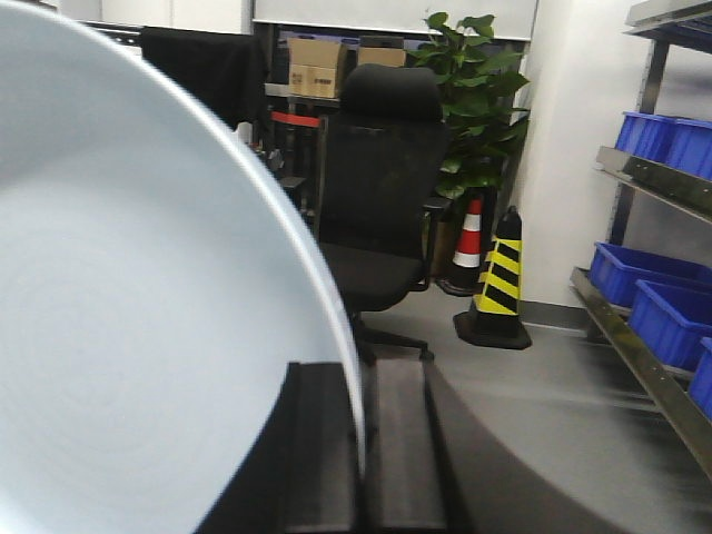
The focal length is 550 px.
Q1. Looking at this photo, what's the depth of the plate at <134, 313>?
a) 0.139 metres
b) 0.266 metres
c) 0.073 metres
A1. a

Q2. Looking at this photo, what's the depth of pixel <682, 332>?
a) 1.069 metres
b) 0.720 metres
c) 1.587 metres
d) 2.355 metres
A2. c

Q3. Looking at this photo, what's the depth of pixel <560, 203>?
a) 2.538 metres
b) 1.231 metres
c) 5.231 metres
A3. a

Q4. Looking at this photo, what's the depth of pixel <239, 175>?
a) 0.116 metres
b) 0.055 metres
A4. a

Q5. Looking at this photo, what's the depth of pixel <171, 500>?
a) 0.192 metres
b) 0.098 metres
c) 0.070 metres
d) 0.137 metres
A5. d

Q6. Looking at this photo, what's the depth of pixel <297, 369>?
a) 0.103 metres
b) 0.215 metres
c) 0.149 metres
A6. a

